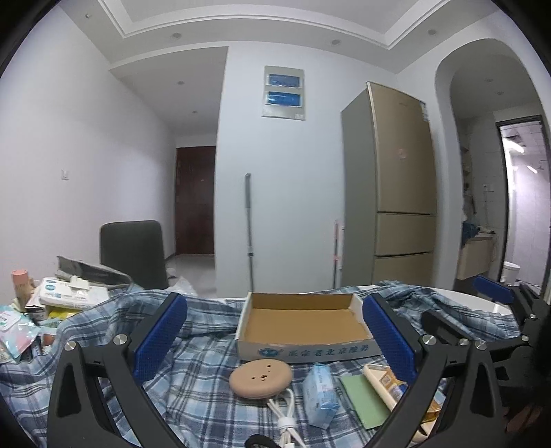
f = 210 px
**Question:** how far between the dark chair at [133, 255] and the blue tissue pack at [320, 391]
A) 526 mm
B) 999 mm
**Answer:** B)

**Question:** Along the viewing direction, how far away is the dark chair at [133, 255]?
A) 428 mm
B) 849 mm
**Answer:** B)

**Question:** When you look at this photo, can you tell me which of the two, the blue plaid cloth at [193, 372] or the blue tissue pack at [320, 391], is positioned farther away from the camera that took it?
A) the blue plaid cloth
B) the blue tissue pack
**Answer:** A)

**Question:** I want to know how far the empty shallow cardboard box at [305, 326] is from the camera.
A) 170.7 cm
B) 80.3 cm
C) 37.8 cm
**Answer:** C)

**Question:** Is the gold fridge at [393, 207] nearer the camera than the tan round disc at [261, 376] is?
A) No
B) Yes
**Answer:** A)

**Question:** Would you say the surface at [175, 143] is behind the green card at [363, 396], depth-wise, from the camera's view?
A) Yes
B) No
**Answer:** A)

